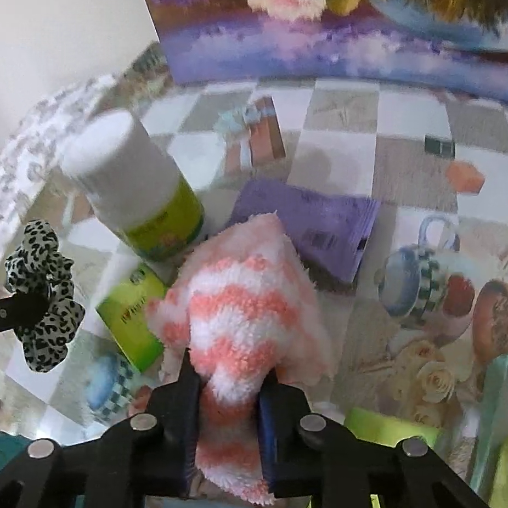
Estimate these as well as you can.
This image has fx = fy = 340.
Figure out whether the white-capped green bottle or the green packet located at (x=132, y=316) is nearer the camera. the white-capped green bottle
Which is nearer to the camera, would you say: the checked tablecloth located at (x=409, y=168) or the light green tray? the light green tray
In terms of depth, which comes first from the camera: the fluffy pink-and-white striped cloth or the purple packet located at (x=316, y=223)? the fluffy pink-and-white striped cloth
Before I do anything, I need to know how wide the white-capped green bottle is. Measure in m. about 0.056 metres
